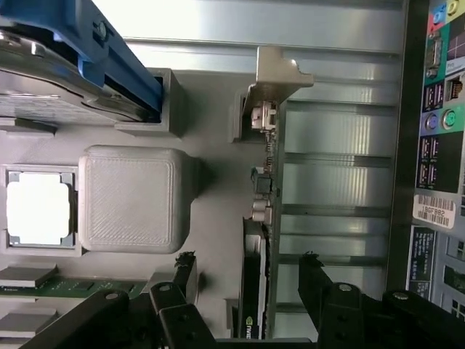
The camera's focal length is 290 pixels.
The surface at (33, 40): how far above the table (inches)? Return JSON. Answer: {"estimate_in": 5.7}
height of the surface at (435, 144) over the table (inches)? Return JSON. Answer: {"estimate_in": 1.3}
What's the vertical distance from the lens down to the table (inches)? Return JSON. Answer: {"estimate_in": 8.5}
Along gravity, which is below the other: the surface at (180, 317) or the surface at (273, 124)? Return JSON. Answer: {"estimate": "surface at (273, 124)"}
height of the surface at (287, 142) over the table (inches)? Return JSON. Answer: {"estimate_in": 0.0}
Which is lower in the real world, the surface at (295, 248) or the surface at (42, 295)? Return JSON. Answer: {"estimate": "surface at (295, 248)"}
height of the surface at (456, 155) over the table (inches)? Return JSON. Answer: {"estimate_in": 2.0}
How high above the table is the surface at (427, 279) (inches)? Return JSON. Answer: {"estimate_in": 0.7}
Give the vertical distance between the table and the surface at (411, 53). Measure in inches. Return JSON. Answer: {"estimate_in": 0.7}
